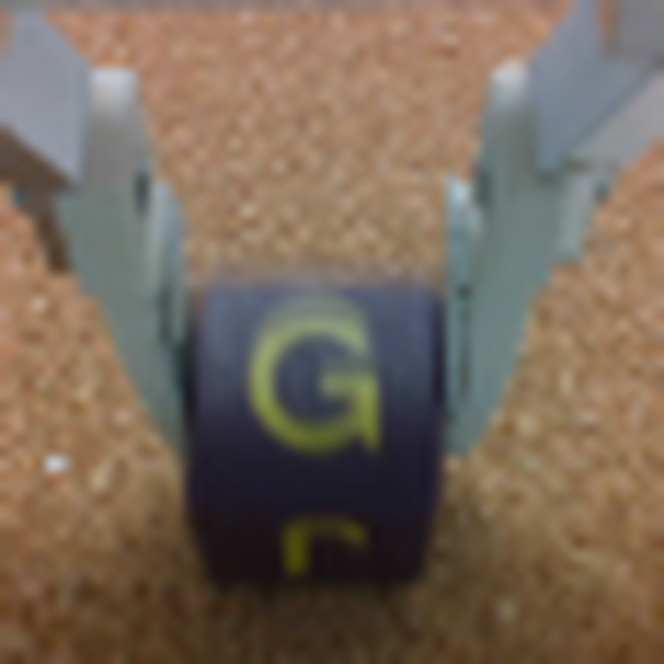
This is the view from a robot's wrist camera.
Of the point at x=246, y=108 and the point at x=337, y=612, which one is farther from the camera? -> the point at x=246, y=108
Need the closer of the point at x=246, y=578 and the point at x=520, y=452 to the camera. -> the point at x=246, y=578
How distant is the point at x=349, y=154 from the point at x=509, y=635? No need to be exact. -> 13cm
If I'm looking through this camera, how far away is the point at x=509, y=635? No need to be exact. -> 18cm
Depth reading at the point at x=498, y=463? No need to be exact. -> 21cm
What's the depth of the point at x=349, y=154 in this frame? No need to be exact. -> 28cm
